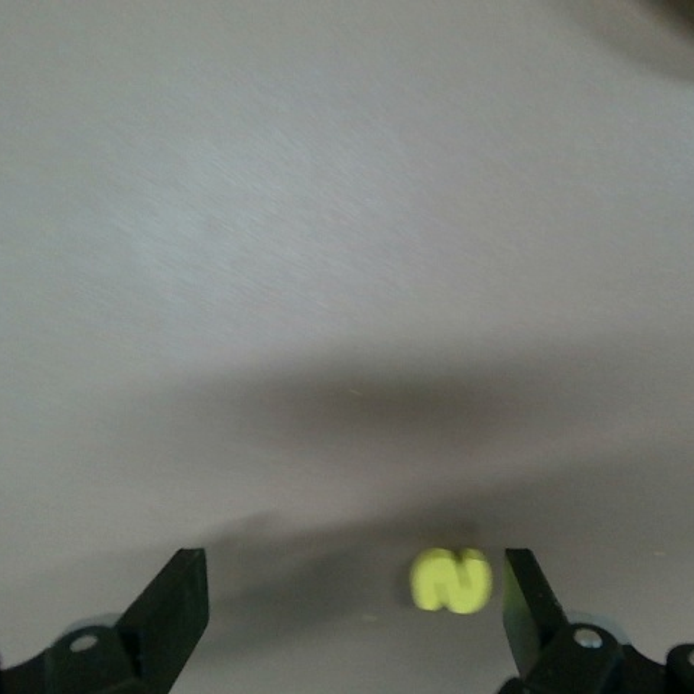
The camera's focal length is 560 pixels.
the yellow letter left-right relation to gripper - Right.
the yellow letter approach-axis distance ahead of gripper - 1.9 centimetres.
